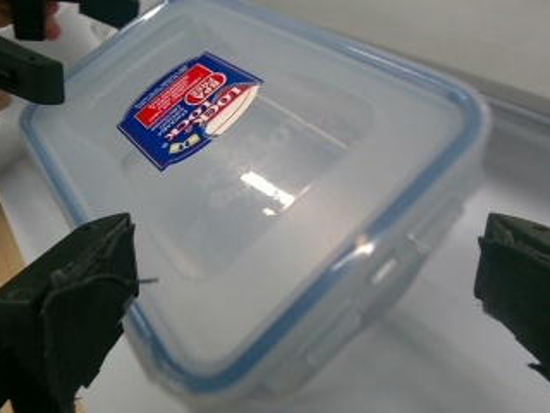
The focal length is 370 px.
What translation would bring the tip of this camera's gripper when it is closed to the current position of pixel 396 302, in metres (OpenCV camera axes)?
(0.041, 0.033, 0.040)

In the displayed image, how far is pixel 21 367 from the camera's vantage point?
6.0 centimetres

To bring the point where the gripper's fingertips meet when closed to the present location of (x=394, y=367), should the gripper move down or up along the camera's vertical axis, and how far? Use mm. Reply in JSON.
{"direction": "down", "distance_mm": 55}

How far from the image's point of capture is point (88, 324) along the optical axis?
0.068 metres

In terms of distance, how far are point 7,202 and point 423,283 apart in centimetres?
28.5

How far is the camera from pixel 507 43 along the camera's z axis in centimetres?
18.5

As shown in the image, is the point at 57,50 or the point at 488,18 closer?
the point at 488,18

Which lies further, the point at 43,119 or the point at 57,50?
the point at 57,50

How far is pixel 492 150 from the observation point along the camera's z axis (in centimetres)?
17.5

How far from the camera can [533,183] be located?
16.1 centimetres

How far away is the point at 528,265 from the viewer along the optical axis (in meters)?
0.075

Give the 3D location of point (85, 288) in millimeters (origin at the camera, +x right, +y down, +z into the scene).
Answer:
(-35, 15, 67)

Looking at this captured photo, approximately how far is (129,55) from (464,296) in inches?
7.42

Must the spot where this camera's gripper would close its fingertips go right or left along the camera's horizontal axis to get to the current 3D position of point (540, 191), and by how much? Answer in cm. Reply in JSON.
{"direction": "right", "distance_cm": 10.5}

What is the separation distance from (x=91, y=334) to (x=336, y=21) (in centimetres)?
23.2

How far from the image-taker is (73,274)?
0.066m

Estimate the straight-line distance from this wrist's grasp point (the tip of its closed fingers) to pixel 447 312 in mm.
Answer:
77

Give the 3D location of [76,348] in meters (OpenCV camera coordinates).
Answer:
(-0.035, 0.025, 0.065)

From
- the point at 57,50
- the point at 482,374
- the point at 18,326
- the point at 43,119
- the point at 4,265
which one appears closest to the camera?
the point at 18,326

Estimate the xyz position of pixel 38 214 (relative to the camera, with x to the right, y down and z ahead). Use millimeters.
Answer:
(-162, 5, 254)

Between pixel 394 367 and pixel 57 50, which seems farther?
pixel 57 50

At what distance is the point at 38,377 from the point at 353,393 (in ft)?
0.379

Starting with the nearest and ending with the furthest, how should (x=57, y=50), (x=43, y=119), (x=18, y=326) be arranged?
(x=18, y=326) → (x=43, y=119) → (x=57, y=50)

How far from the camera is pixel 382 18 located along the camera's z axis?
0.225m

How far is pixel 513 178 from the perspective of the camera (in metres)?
0.165

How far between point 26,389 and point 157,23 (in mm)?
186
